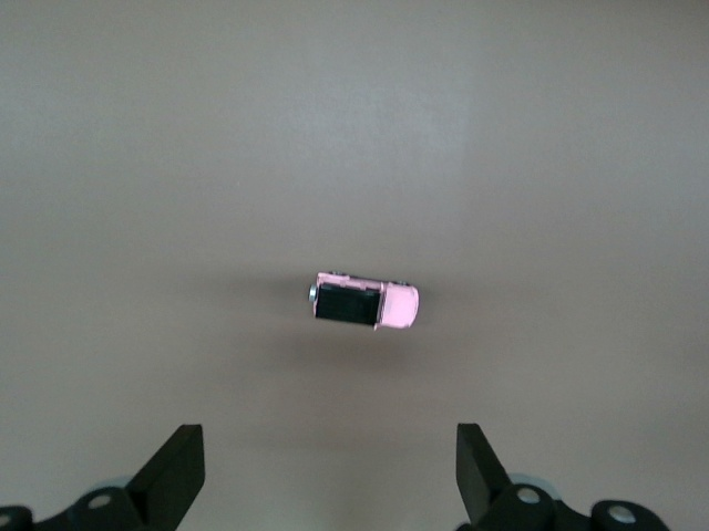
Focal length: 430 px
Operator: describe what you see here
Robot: a small pink toy car with a black top sits on a plain greyish surface, seen from above. two black gripper fingers come in from the bottom corners, spread apart. nothing else is on the surface.
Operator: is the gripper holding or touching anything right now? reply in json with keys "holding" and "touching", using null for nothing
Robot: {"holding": null, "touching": null}
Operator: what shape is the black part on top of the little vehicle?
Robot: roughly rectangular
Operator: How far is the point at (456, 121) located from the toy at (366, 302)? No need to be exact. Answer in a sentence.
Robot: The distance from the point at (456, 121) to the toy at (366, 302) is 24 cm.
